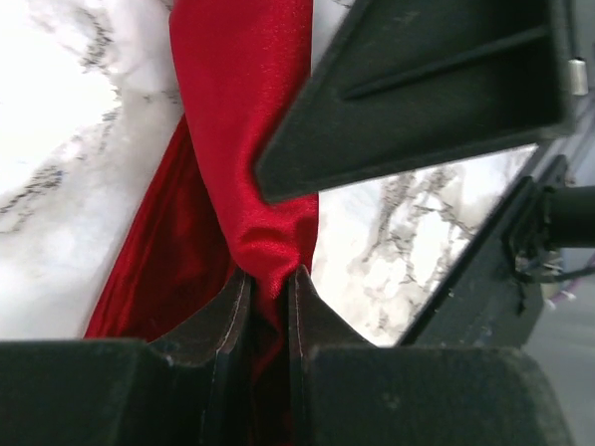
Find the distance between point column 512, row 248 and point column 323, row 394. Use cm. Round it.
Straight line: 37 cm.

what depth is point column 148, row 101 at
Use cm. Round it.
Depth: 14 cm.

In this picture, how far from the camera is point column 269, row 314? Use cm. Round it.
Maybe 12 cm.

